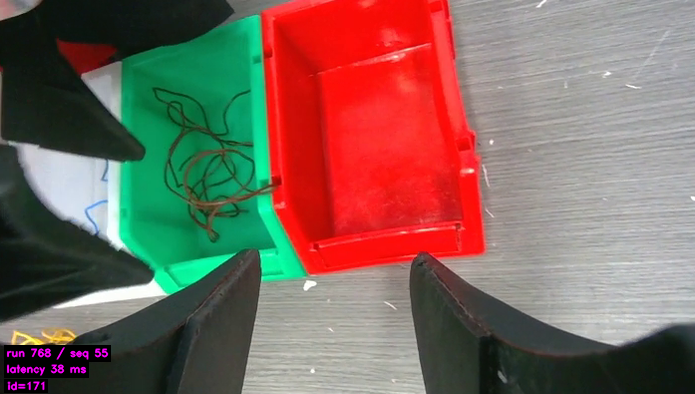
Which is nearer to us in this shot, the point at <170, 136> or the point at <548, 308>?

The nearer one is the point at <548, 308>.

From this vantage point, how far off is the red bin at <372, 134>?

The red bin at <372, 134> sits about 34 cm away.

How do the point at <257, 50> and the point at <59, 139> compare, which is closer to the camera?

The point at <59, 139> is closest.

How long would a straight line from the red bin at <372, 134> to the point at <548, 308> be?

Roughly 17 cm in a straight line.

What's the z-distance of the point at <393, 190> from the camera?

Its depth is about 32 cm.

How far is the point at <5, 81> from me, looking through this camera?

I'd estimate 21 cm.

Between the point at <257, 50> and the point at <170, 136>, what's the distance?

Somewhere around 12 cm.

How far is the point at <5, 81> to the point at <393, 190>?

Around 24 cm, point to point.

